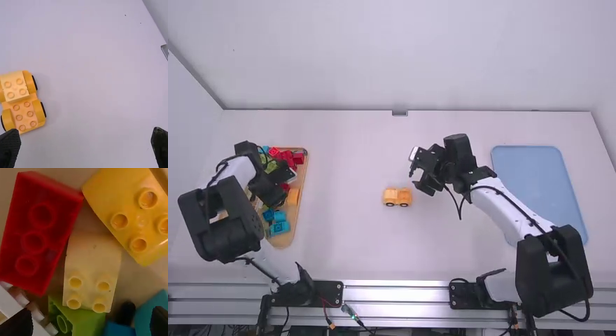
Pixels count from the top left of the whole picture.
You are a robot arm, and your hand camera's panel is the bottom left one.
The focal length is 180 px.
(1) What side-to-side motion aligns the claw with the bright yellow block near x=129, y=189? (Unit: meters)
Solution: Roughly 0.018 m to the right for the bright yellow block near x=129, y=189.
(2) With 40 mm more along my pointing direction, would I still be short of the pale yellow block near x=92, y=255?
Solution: No.
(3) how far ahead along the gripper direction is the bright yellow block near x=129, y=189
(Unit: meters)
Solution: I'd say 0.020 m.
